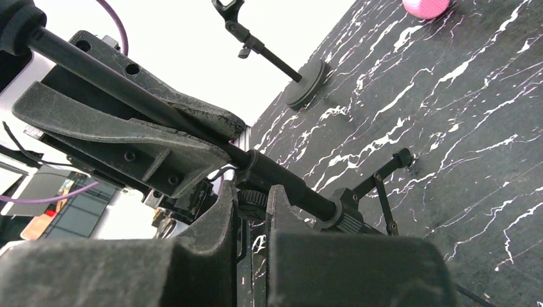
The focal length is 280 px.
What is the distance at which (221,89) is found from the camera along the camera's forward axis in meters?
0.69

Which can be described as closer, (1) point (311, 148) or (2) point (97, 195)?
(1) point (311, 148)

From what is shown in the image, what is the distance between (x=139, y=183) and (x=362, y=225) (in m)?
0.15

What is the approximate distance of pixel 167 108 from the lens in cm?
13.3

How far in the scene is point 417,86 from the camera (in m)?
0.31

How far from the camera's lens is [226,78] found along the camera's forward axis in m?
0.67

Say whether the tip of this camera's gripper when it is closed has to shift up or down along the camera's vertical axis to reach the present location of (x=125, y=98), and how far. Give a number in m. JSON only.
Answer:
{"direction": "up", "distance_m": 0.043}

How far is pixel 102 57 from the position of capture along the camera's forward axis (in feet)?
0.52

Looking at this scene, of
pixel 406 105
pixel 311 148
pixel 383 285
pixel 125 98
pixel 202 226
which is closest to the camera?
pixel 383 285

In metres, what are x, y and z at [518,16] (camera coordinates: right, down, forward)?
(0.221, -0.125, 0.247)

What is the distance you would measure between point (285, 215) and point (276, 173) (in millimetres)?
57

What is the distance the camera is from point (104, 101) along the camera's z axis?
0.17 metres

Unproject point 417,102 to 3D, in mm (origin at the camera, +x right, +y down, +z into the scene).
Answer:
(156, -58, 295)

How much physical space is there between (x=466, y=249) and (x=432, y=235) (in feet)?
0.09

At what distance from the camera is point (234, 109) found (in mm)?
715

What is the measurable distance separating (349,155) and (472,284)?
0.19 meters

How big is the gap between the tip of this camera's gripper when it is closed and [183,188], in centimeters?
5.1

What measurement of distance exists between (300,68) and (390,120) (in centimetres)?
36.2

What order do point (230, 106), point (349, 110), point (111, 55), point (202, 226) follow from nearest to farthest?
point (202, 226) < point (111, 55) < point (349, 110) < point (230, 106)

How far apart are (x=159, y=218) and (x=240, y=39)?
2.500ft

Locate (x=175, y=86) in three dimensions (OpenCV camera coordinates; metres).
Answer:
(-0.234, -0.171, 0.672)

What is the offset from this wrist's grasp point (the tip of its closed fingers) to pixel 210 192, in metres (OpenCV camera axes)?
(-0.100, 0.047, 0.344)

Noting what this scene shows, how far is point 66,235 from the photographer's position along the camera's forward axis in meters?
2.25

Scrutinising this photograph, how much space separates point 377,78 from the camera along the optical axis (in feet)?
1.24

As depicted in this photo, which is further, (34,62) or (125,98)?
(34,62)

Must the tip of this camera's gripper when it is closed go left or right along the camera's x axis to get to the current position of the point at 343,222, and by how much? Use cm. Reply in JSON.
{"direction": "right", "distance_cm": 5.2}

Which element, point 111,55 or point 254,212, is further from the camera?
point 111,55
